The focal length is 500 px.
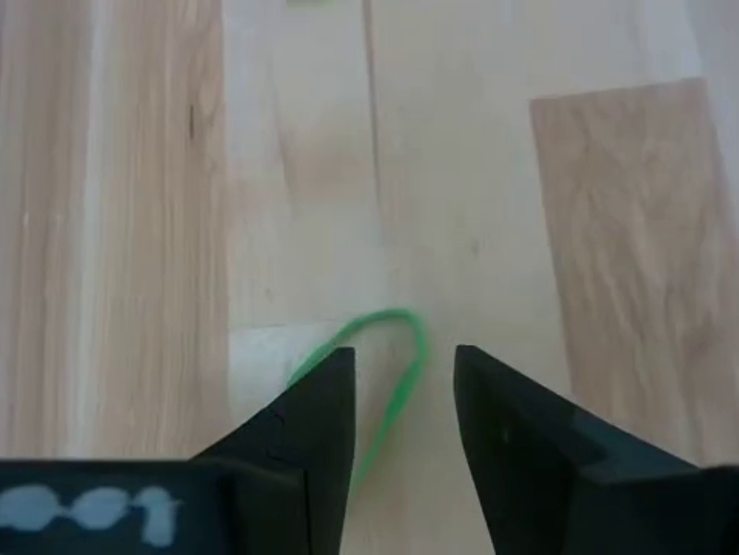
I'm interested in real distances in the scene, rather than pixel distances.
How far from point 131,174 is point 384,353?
9.2cm

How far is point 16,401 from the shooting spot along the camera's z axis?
13.8cm

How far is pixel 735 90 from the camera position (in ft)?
0.439

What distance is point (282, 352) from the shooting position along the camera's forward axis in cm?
13.3

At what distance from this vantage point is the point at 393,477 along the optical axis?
12.4cm

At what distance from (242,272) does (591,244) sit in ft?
0.307

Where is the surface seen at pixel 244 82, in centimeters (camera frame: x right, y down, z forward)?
(-3.8, -5.9, 15.0)

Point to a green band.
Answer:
(384, 370)

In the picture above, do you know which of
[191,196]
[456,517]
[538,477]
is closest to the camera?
[538,477]

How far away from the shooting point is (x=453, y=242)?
5.26 inches

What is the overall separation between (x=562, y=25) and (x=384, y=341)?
0.338 ft

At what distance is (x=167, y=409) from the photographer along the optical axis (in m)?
0.133

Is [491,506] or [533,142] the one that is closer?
[491,506]

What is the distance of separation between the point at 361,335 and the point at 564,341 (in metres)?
0.052

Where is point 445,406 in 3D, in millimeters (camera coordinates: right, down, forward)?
(19, 32, 126)

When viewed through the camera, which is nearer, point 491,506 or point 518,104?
point 491,506

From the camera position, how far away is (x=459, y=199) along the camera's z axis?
0.136 metres

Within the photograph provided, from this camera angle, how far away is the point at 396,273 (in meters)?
0.134
